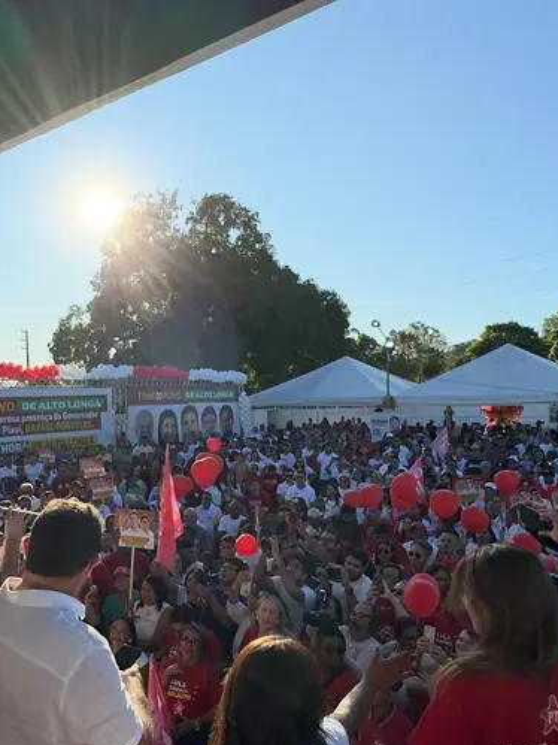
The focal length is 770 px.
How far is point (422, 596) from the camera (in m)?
4.363
